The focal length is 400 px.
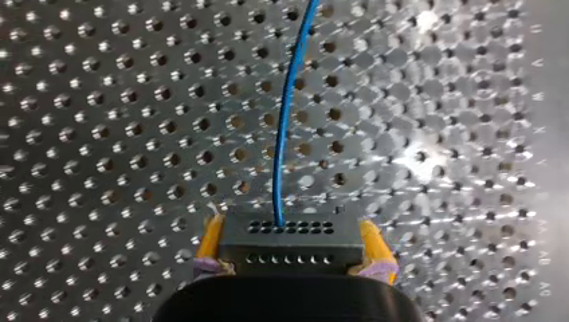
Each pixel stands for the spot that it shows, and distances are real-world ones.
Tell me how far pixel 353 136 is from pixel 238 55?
0.275 feet

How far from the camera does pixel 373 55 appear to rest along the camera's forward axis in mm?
240

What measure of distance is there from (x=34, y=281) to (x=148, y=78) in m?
0.14

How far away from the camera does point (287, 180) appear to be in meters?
0.25

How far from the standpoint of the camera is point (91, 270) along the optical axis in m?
0.25

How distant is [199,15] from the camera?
0.780 ft

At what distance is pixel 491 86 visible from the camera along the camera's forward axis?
0.794 feet

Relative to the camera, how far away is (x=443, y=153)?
245mm

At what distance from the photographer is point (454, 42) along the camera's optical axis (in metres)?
0.24

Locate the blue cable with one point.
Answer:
(285, 121)

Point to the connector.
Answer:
[289, 236]

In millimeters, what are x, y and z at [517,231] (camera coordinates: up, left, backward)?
(-36, -142, -249)

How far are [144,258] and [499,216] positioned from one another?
22.0cm

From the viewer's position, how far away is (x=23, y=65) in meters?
0.24

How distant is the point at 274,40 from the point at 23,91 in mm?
152

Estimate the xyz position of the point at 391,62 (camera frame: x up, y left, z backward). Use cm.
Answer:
(6.5, -6.2, -24.0)
